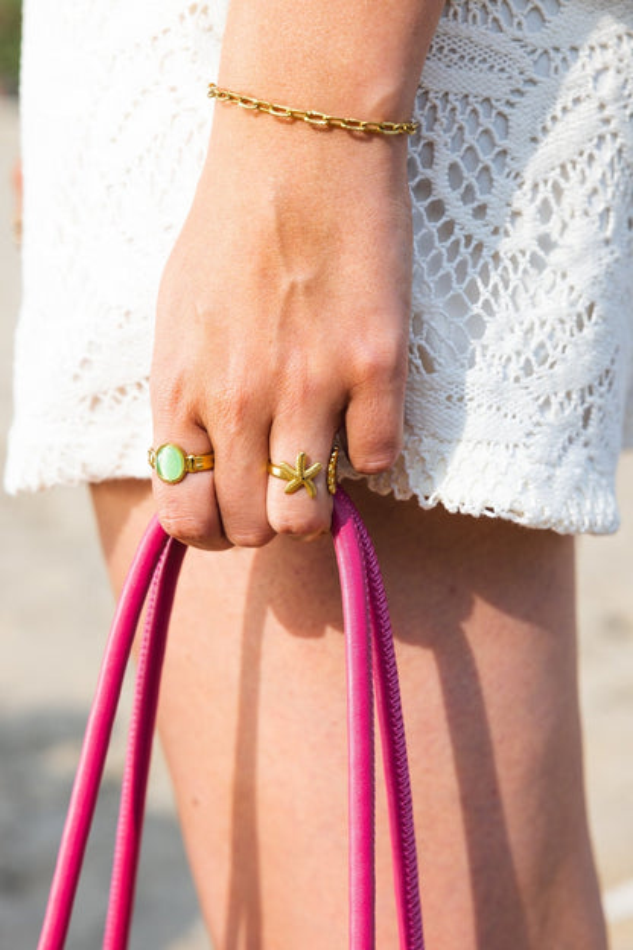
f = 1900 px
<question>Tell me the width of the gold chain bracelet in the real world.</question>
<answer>~0.4 centimeters</answer>
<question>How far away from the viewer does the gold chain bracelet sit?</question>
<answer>~51.9 centimeters</answer>
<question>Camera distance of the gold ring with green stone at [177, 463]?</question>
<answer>~53.4 centimeters</answer>
